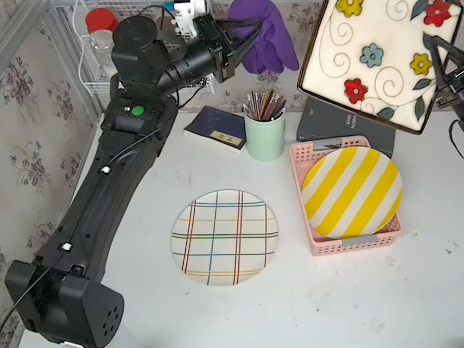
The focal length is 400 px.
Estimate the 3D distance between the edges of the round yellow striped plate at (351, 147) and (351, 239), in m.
0.242
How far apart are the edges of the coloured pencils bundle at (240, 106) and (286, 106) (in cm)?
11.9
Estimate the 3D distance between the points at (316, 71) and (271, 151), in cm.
54.3
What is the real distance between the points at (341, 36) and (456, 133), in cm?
22.9
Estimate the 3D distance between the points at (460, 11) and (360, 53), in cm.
16.9
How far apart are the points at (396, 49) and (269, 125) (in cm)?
46.2
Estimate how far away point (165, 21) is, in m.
0.612
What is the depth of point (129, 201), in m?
0.499
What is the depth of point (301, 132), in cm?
113.8
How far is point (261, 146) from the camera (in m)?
1.095
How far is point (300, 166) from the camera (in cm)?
109.6
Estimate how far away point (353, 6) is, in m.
0.574
